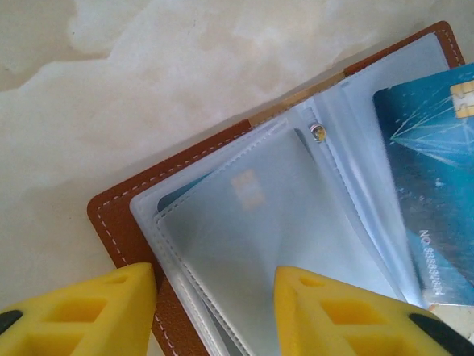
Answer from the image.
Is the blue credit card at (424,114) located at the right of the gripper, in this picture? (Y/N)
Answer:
Y
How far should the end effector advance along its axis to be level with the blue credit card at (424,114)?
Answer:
About 3.3 cm
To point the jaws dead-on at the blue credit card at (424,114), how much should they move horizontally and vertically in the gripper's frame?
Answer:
7.0 cm right, 4.1 cm up
